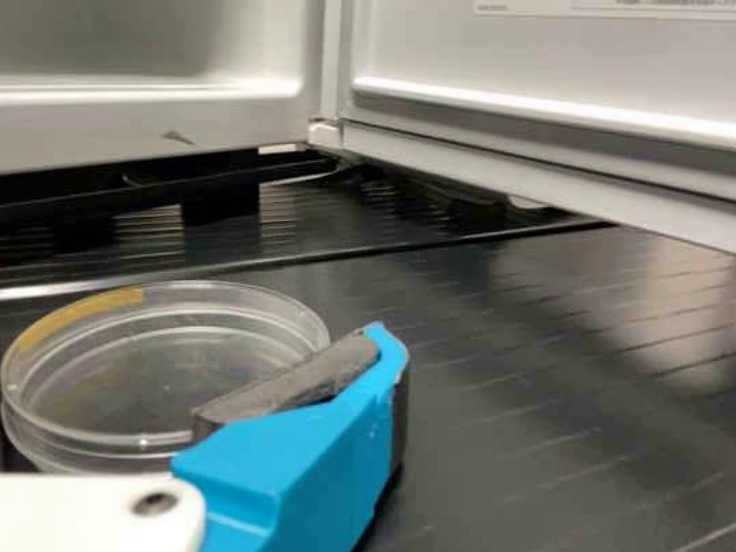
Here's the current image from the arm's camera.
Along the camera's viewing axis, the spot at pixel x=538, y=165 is 29.8 cm out.
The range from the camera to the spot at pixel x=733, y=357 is 24.4 cm.
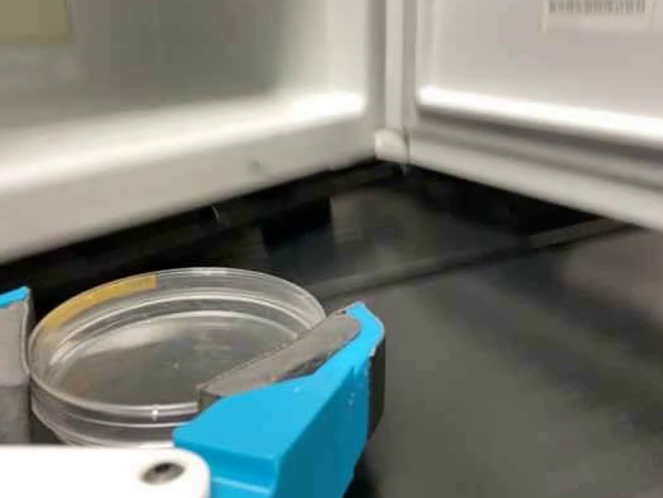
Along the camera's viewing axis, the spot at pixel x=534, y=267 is 31.7 cm out.
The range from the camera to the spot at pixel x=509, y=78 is 31.5 cm.
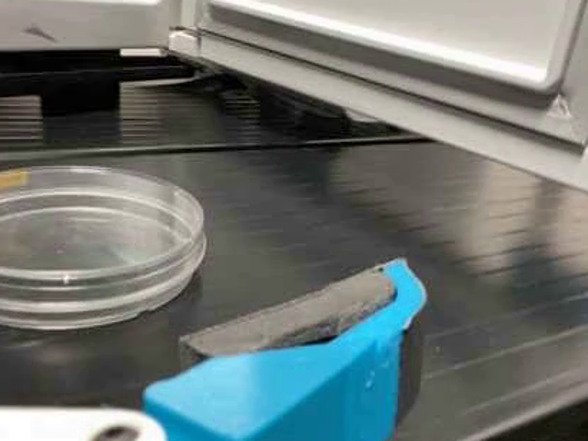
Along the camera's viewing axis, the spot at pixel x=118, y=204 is 28.4 cm out.
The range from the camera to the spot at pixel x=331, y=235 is 30.0 cm.
